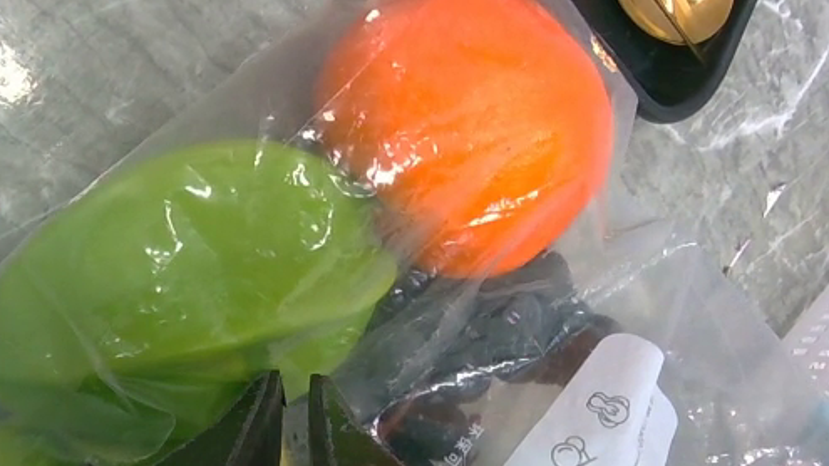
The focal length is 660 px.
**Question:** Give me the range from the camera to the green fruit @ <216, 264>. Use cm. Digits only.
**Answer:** 14.1

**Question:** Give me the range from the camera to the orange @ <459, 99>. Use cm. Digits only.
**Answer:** 13.9

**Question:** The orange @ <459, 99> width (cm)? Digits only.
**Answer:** 5.5

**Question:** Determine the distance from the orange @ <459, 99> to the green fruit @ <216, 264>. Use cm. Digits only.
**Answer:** 6.2

